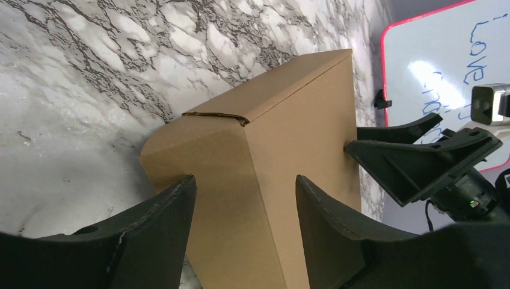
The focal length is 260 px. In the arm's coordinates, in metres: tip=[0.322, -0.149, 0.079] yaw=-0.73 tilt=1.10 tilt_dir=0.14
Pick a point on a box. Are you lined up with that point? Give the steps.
Box: pixel (268, 133)
Spot straight below the gripper: (233, 178)
Error right in the image ≈ 0.023 m
Error up in the image ≈ 0.025 m
Image right, in the arm's axes = (cos(yaw), sin(yaw)) = (cos(-0.73), sin(-0.73)) = (0.745, -0.667)
Image up, in the arm's axes = (-sin(yaw), cos(yaw)) = (0.667, 0.745)
Move = error right × image right + error up × image up = 0.023 × (0.745, -0.667) + 0.025 × (0.667, 0.745) = (0.034, 0.003) m
New position = tip + move = (0.322, -0.149) + (0.034, 0.003) = (0.356, -0.146) m
Distance to move = √(0.034² + 0.003²) = 0.034 m
Lined up (within 0.02 m)? 0.034 ≥ 0.02, so no
